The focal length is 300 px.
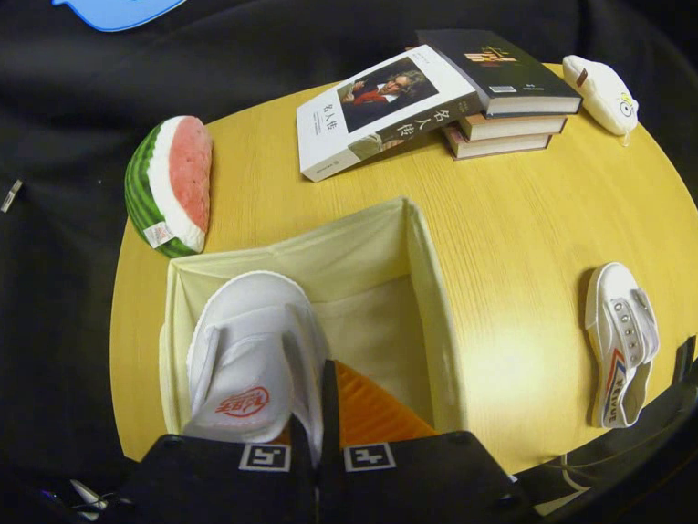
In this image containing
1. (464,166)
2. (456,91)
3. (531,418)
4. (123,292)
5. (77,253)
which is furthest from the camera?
(77,253)

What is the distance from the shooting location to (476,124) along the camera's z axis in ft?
1.049

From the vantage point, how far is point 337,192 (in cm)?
40.9

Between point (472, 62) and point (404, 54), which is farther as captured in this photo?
point (404, 54)

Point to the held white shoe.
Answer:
(251,356)

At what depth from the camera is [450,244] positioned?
0.347m

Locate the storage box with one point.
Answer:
(365, 256)

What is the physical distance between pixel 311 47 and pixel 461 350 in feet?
2.227

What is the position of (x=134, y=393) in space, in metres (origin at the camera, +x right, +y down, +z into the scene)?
(-0.359, 0.269, 0.370)

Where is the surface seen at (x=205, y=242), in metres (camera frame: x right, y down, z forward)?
(-0.228, -0.035, 0.439)

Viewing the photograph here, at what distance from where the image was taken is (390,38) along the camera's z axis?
47.3 centimetres

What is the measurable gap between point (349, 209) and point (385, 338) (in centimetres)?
19.7

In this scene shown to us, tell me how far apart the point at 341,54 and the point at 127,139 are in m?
0.593

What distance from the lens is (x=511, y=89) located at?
10.89 inches

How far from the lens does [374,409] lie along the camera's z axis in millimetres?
99

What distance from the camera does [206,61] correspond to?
0.441m

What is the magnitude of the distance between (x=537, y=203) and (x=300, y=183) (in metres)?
0.345

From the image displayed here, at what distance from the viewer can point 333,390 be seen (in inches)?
4.54

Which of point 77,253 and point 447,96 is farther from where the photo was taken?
point 77,253
